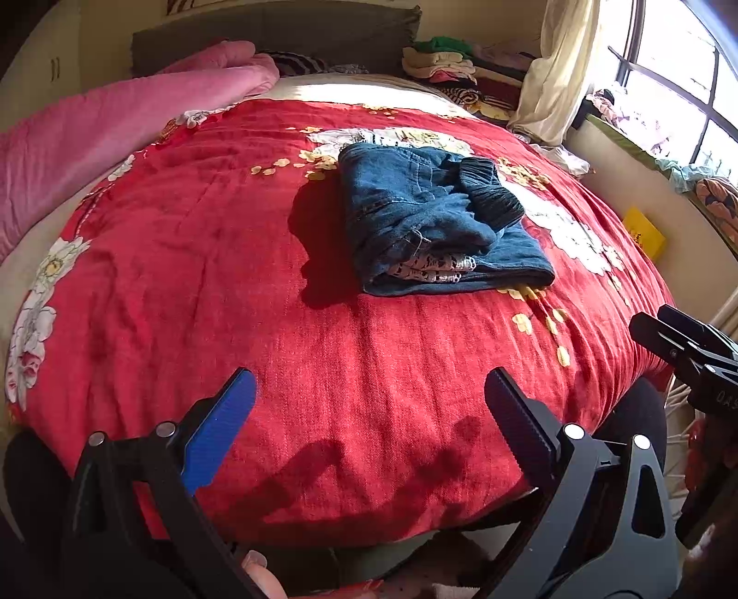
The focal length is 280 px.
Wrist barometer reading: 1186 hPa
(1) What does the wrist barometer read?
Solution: 1186 hPa
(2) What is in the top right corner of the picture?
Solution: It is a window with dark bars.
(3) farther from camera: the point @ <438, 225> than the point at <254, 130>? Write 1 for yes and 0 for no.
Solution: 0
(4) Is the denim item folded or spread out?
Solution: Folded up
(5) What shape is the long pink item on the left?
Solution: It is long and rounded, like a thick roll.
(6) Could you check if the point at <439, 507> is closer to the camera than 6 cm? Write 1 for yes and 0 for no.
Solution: 0
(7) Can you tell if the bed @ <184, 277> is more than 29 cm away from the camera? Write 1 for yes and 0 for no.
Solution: 0
